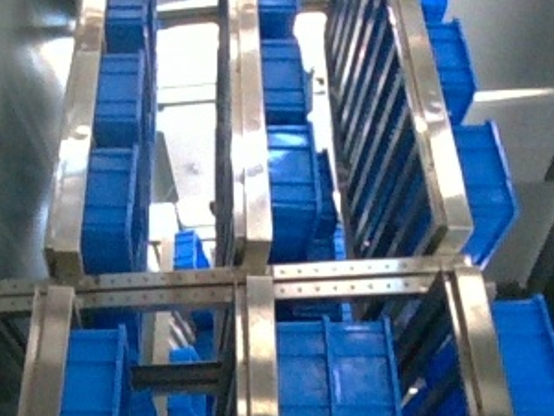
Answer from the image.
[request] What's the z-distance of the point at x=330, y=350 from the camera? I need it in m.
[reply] Estimated at 1.850 metres.
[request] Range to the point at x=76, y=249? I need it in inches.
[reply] Approximately 80.4 inches.
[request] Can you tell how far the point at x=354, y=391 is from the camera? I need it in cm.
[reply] Approximately 177.5 centimetres.
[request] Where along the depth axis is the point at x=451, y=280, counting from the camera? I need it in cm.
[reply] It's roughly 195.3 centimetres from the lens.
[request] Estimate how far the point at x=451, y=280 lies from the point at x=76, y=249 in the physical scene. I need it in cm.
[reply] Approximately 101.7 centimetres.
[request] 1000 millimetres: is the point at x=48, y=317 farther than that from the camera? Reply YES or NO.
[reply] YES.
